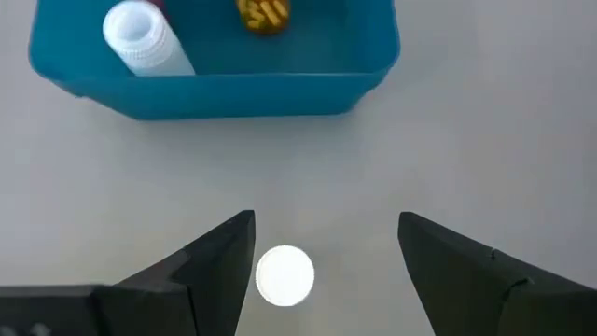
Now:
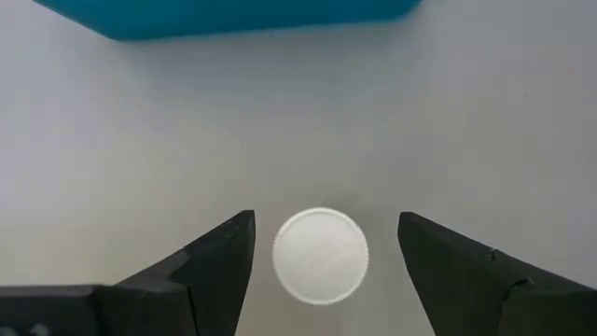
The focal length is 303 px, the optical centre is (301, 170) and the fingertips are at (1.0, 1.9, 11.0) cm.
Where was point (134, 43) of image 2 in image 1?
[151, 123]
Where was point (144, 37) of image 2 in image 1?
[162, 118]
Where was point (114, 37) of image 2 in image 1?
[137, 118]
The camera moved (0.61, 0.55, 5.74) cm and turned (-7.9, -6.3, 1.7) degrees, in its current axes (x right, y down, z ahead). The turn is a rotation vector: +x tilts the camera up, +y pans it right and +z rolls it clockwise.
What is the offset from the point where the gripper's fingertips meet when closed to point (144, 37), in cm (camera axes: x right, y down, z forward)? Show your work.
Same point in image 1: (162, 118)
Lens distortion: small
Corrected for the turn = (162, 118) rotated by (7.9, 6.3, -1.7) degrees = (195, 81)
Parallax in x = 195 - 144 = 51 px
Pixels from centre = 195 - 301 = -106 px
Depth = (focal length * move right - pixels from centre * move ahead) / parallax = (303 * 0.61 - (-106) * 5.74) / 51 = (184.83 - (-608.44)) / 51 = 793.27 / 51 = 15.6 cm
Right of the camera = (x - centre x) * depth / focal length = (144 - 301) * 15.6 / 303 = -8.1 cm
Down from the camera = (y - centre y) * depth / focal length = (37 - 170) * 15.6 / 303 = -6.8 cm
Offset = (right, down, depth) - fingertips = (-8.1, -6.8, 15.6) - (1.0, 1.9, 11.0) = (-9.1, -8.7, 4.6) cm
Between the fingers? no
